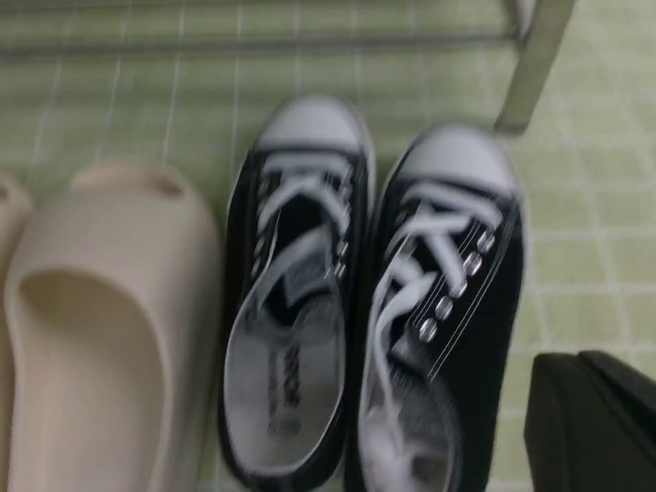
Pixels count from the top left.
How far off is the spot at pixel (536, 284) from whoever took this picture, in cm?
42.2
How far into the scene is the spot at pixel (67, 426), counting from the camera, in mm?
351
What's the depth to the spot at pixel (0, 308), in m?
0.351
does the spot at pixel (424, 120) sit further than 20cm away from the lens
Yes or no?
Yes
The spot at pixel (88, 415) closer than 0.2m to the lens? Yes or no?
No
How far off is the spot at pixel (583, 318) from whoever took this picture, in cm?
40.6
